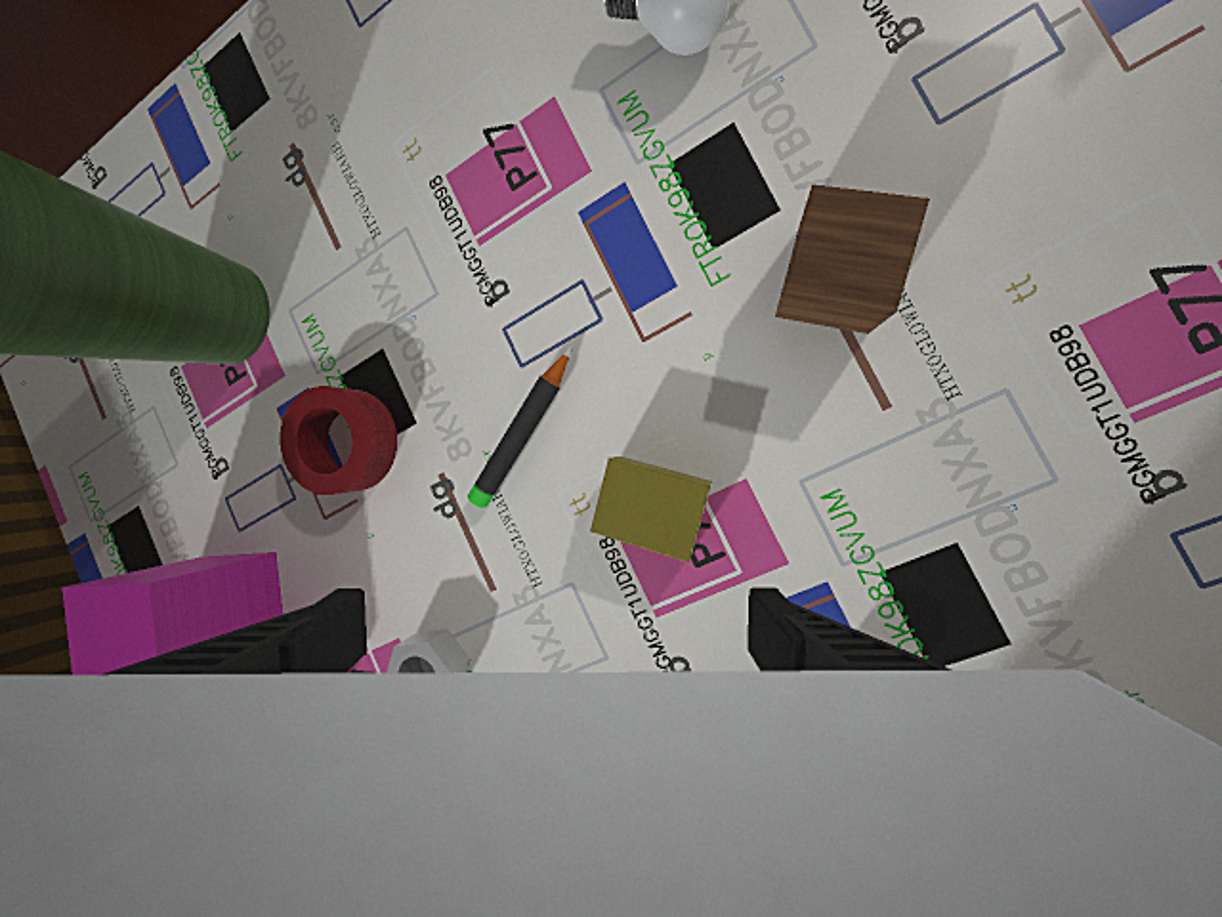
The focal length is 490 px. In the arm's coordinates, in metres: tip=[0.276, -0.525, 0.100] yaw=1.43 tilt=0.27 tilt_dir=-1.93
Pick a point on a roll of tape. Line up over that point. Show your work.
Roll of tape: pixel (314, 440)
Where the gripper would land: (631, 544)
Gap right in the picture ≈ -0.167 m
Gap up in the picture ≈ 0.041 m
Picture right, in the arm's axes = (cos(yaw), sin(yaw)) = (cos(1.43), sin(1.43)) = (0.140, 0.990)
Picture up, in the arm's axes = (-sin(yaw), cos(yaw)) = (-0.990, 0.140)
Move = gap right · picture right + gap up · picture up = -0.167 · (0.140, 0.990) + 0.041 · (-0.990, 0.140) = (-0.064, -0.160) m
Target = tip + move = (0.276, -0.525) + (-0.064, -0.160) = (0.212, -0.685) m
Distance to move = √((-0.064)² + (-0.160)²) = 0.172 m
Lined up before the move (within 0.02 m)? 0.172 ≥ 0.02, so no
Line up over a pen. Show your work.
Pen: pixel (518, 434)
Where the gripper would land: (631, 544)
Gap right in the picture ≈ -0.055 m
Gap up in the picture ≈ 0.045 m
Picture right, in the arm's axes = (cos(yaw), sin(yaw)) = (cos(1.43), sin(1.43)) = (0.140, 0.990)
Picture up, in the arm's axes = (-sin(yaw), cos(yaw)) = (-0.990, 0.140)
Move = gap right · picture right + gap up · picture up = -0.055 · (0.140, 0.990) + 0.045 · (-0.990, 0.140) = (-0.052, -0.048) m
Target = tip + move = (0.276, -0.525) + (-0.052, -0.048) = (0.224, -0.573) m
Distance to move = √((-0.052)² + (-0.048)²) = 0.071 m
Lined up before the move (within 0.02 m)? 0.071 ≥ 0.02, so no
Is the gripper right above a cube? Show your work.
Cube: pixel (850, 258)
Where the gripper would land: (631, 544)
Gap right in the picture ≈ 0.075 m
Gap up in the picture ≈ 0.102 m
Picture right, in the arm's axes = (cos(yaw), sin(yaw)) = (cos(1.43), sin(1.43)) = (0.140, 0.990)
Picture up, in the arm's axes = (-sin(yaw), cos(yaw)) = (-0.990, 0.140)
Move = gap right · picture right + gap up · picture up = 0.075 · (0.140, 0.990) + 0.102 · (-0.990, 0.140) = (-0.090, 0.089) m
Target = tip + move = (0.276, -0.525) + (-0.090, 0.089) = (0.186, -0.436) m
Distance to move = √((-0.090)² + 0.089²) = 0.127 m
Lined up (within 0.02 m)? 0.127 ≥ 0.02, so no
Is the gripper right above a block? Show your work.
Block: pixel (650, 507)
Where the gripper would land: (631, 544)
Gap right in the picture ≈ 0.007 m
Gap up in the picture ≈ 0.015 m
Picture right, in the arm's axes = (cos(yaw), sin(yaw)) = (cos(1.43), sin(1.43)) = (0.140, 0.990)
Picture up, in the arm's axes = (-sin(yaw), cos(yaw)) = (-0.990, 0.140)
Move = gap right · picture right + gap up · picture up = 0.007 · (0.140, 0.990) + 0.015 · (-0.990, 0.140) = (-0.014, 0.009) m
Target = tip + move = (0.276, -0.525) + (-0.014, 0.009) = (0.262, -0.516) m
Distance to move = √((-0.014)² + 0.009²) = 0.017 m
Lined up (within 0.02 m)? 0.017 < 0.02, so yes
